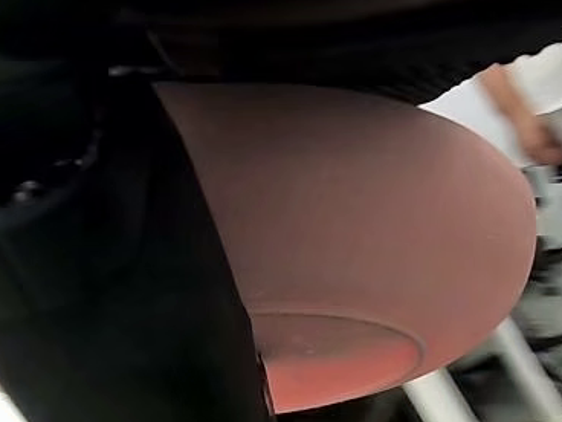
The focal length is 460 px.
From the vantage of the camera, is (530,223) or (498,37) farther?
(530,223)

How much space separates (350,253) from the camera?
73mm

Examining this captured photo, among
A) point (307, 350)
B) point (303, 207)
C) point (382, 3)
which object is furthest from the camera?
point (307, 350)

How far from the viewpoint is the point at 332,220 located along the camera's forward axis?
7.2 cm

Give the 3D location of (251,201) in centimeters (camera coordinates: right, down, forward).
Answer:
(-0.5, -0.1, 6.9)

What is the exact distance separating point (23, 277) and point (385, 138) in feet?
0.170

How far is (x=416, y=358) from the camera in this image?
11.1 cm

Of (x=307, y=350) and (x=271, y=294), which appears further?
(x=307, y=350)

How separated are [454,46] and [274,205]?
0.032 meters

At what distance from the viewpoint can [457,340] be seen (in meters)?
0.104

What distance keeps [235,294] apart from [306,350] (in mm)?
40

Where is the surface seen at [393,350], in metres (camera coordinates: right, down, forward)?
(0.026, 0.032, 0.105)

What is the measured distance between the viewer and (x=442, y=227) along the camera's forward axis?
74mm

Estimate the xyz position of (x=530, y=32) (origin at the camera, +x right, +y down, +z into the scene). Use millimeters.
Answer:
(28, -20, 53)

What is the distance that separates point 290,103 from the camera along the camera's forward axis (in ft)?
0.230

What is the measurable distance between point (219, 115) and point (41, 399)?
45 millimetres

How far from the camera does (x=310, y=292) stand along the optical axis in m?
0.072

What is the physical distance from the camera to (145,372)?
0.180 ft

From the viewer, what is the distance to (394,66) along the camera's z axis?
0.209ft

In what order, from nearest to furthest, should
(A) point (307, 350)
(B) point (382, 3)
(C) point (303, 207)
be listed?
(B) point (382, 3) → (C) point (303, 207) → (A) point (307, 350)

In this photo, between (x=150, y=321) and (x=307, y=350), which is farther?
(x=307, y=350)
